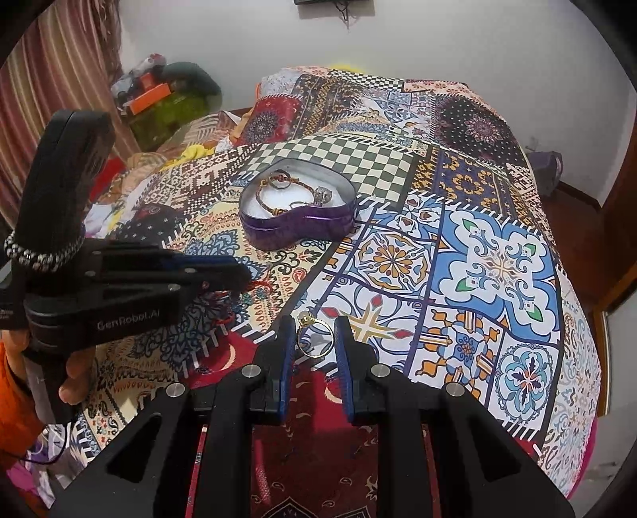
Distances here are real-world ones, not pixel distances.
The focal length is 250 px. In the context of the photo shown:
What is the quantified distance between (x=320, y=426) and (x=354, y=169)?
0.26 metres

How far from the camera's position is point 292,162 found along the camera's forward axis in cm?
23.8

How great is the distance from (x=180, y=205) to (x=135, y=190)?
234 millimetres

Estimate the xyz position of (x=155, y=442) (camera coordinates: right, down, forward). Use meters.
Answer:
(-0.040, 0.047, 0.042)

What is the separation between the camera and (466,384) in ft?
0.36

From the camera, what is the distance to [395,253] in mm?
194

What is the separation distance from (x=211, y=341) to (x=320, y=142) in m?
0.27

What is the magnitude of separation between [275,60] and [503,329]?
1.67 meters

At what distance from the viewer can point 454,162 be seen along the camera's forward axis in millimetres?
265

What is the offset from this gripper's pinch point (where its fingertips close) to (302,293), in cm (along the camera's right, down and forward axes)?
(-0.6, -1.6, 4.1)

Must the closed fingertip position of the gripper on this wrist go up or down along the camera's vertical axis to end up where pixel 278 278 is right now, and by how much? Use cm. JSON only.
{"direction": "up", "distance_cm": 2.5}

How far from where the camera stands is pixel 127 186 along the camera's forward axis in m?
0.73

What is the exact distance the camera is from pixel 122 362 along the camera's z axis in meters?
0.13

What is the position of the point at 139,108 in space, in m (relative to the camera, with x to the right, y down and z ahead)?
(-1.071, -0.970, 1.033)

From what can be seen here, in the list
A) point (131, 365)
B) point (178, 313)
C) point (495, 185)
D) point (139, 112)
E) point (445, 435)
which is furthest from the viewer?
point (139, 112)

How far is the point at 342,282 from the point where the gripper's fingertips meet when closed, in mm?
56

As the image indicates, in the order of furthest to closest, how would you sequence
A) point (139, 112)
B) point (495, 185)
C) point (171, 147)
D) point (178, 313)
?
point (139, 112)
point (171, 147)
point (495, 185)
point (178, 313)

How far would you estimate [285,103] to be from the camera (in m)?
0.55

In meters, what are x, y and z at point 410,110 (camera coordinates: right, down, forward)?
(0.272, -0.414, 0.532)

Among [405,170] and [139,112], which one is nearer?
[405,170]

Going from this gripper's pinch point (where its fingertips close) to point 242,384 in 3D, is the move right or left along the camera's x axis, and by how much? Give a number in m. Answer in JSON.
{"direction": "left", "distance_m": 0.023}

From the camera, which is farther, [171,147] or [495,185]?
[171,147]

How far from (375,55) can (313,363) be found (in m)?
1.49

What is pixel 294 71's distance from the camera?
584 millimetres

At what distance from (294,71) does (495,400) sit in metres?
0.84

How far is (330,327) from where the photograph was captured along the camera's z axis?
14.9 cm

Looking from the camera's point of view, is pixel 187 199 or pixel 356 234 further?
pixel 187 199
